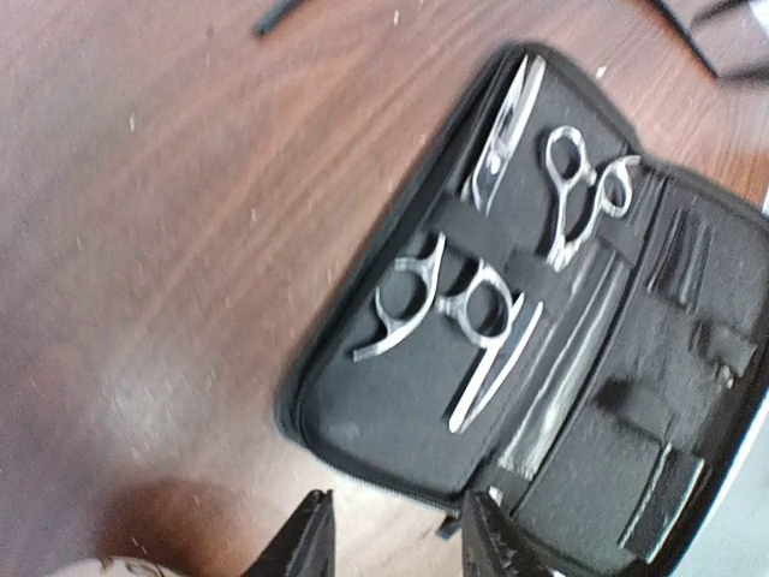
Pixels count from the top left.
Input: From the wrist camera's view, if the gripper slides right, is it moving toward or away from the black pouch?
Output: toward
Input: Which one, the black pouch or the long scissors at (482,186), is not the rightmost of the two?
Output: the long scissors
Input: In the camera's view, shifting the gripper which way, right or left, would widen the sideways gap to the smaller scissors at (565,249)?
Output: left
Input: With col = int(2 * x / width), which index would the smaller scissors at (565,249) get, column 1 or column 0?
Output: column 1
